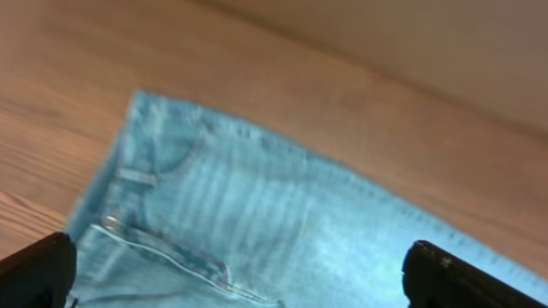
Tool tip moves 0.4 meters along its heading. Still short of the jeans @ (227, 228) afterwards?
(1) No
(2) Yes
(1) No

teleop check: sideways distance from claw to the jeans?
Left: 0.019 meters

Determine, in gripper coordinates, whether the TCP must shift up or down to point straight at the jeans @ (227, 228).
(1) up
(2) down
(2) down

